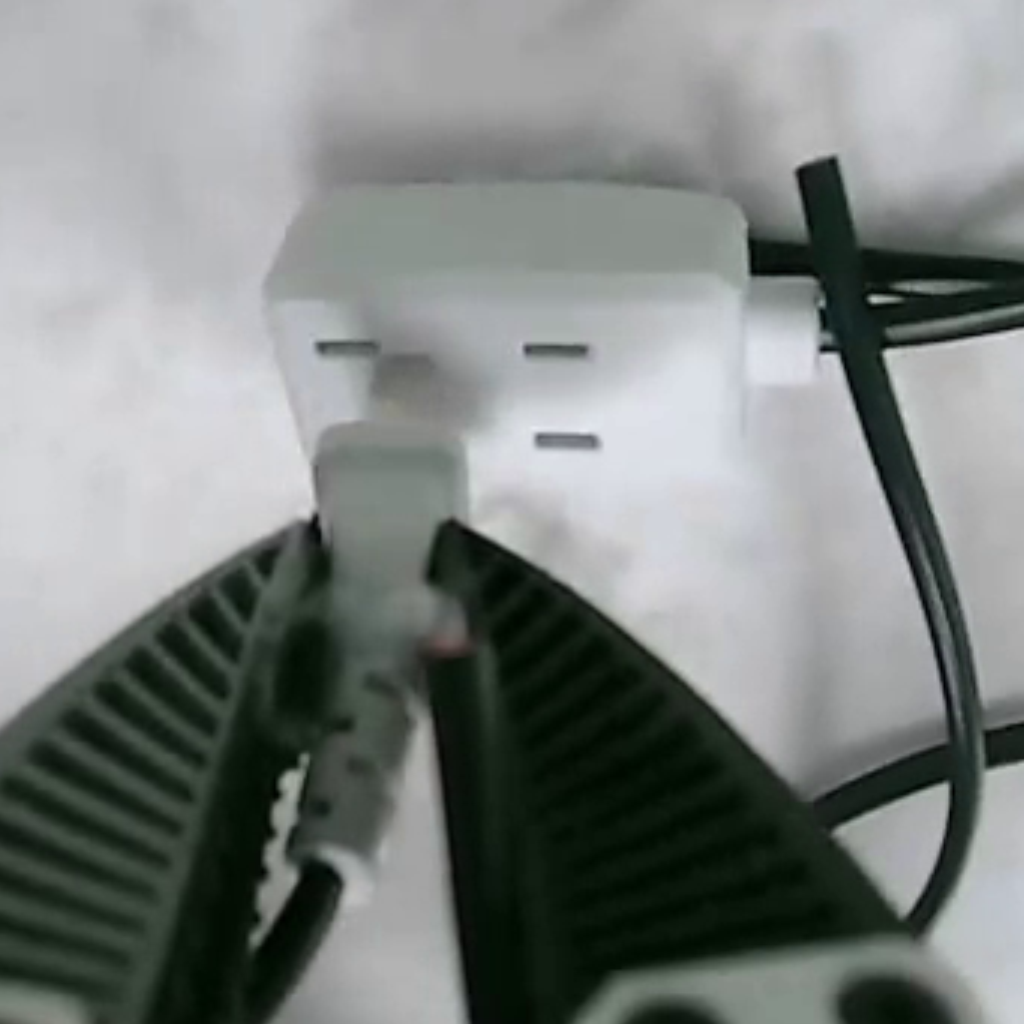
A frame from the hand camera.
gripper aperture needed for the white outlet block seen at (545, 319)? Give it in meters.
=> 0.032 meters
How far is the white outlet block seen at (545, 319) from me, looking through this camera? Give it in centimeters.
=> 13.9 centimeters
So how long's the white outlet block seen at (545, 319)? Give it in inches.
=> 1.9 inches
